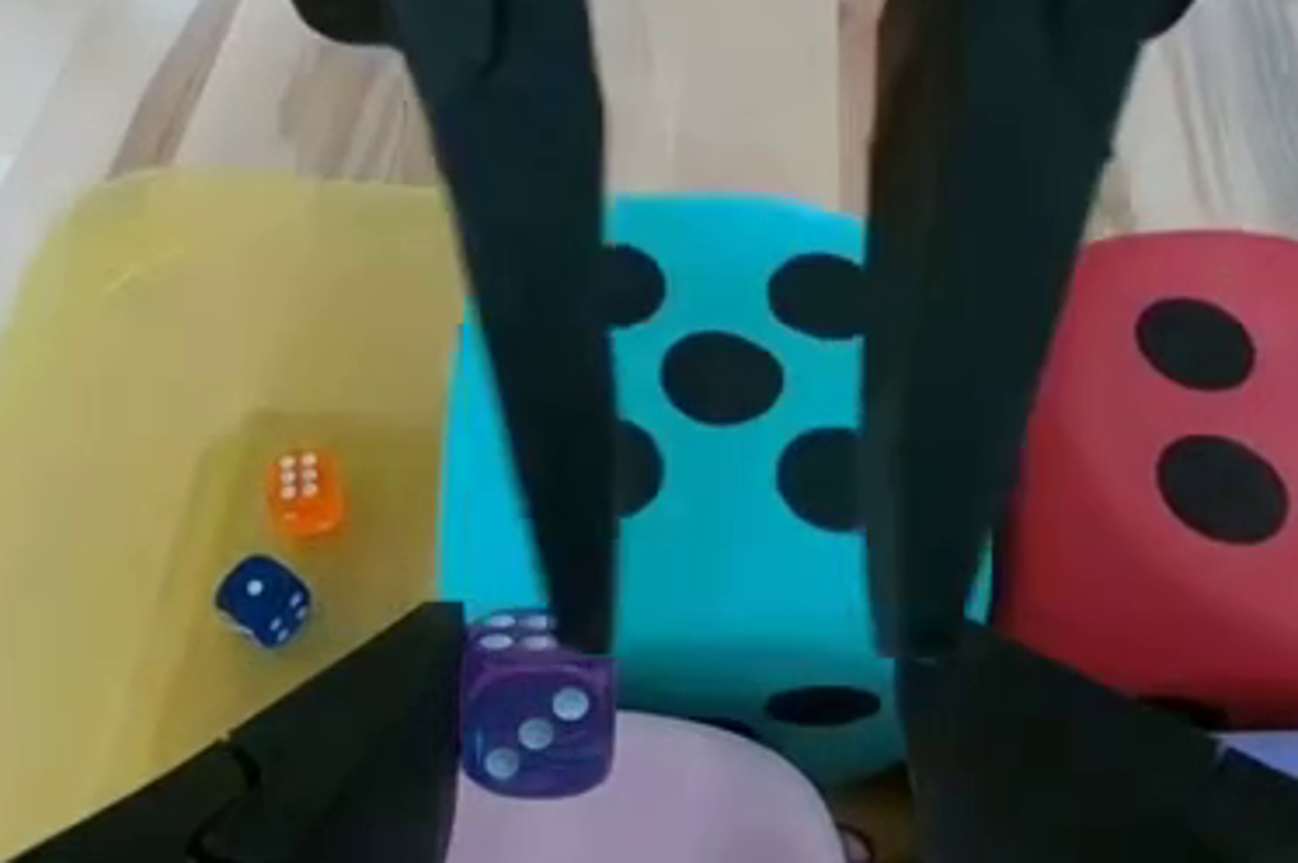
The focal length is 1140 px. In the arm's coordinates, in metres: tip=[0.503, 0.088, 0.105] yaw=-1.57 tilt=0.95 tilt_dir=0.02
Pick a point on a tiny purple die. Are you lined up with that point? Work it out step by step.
Tiny purple die: pixel (530, 687)
Going straight down, the gripper lands at: (669, 759)
Error right in the image ~ -0.014 m
Error up in the image ~ -0.006 m, ignoring height (the point only appears above the landing spot because of the viewpoint)
Image right, in the arm's axes = (cos(yaw), sin(yaw)) = (cos(-1.57), sin(-1.57)) = (0.001, -1.000)
Image up, in the arm's axes = (-sin(yaw), cos(yaw)) = (1.000, 0.001)
Move = error right * image right + error up * image up = -0.014 * (0.001, -1.000) + (-0.006) * (1.000, 0.001) = (-0.006, 0.014) m
New position = tip + move = (0.503, 0.088) + (-0.006, 0.014) = (0.497, 0.102) m
Length of the move = sqrt((-0.006)**2 + 0.014**2) = 0.015 m
Lined up (within 0.02 m)? 0.015 < 0.02, so yes
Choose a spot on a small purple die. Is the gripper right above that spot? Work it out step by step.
Small purple die: pixel (262, 589)
Going straight down, the gripper lands at: (669, 759)
Error right in the image ~ -0.074 m
Error up in the image ~ 0.056 m
Image right, in the arm's axes = (cos(yaw), sin(yaw)) = (cos(-1.57), sin(-1.57)) = (0.001, -1.000)
Image up, in the arm's axes = (-sin(yaw), cos(yaw)) = (1.000, 0.001)
Move = error right * image right + error up * image up = -0.074 * (0.001, -1.000) + 0.056 * (1.000, 0.001) = (0.056, 0.074) m
New position = tip + move = (0.503, 0.088) + (0.056, 0.074) = (0.559, 0.162) m
Length of the move = sqrt(0.056**2 + 0.074**2) = 0.093 m
Lined up (within 0.02 m)? 0.093 >= 0.02, so no
